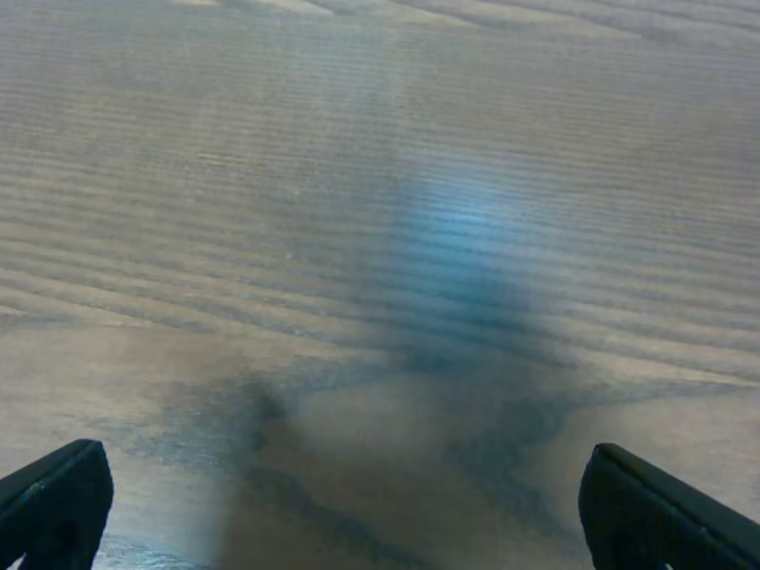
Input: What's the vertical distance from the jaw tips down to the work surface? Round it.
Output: about 0.08 m
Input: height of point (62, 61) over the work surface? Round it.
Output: about 0.00 m
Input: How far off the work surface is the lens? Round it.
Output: about 0.18 m
